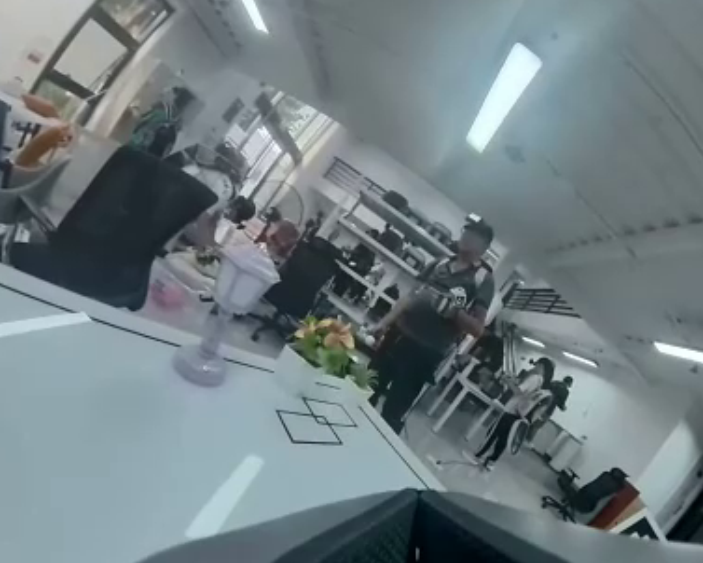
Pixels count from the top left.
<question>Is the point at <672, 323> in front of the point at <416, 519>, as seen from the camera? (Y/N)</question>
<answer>N</answer>
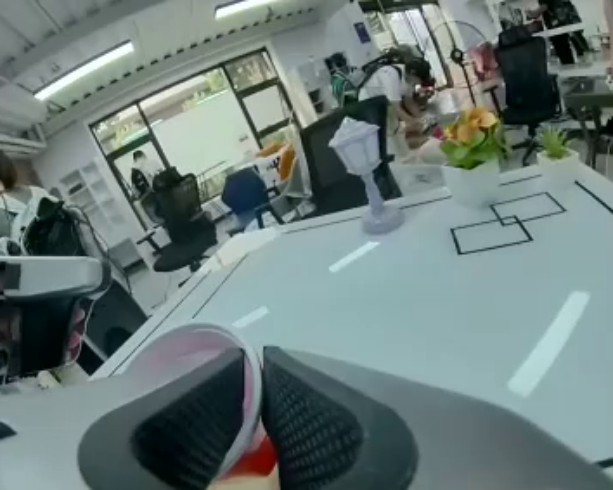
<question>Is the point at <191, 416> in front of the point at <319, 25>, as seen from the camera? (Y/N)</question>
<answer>Y</answer>
